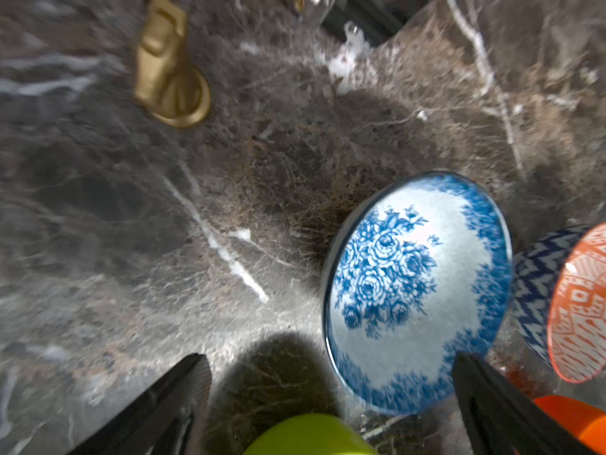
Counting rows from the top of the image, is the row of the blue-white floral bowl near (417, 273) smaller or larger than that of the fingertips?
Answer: smaller
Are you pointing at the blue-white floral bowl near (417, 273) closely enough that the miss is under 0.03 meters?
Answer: no
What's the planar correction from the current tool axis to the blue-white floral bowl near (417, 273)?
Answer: right: 0.059 meters; down: 0.021 meters
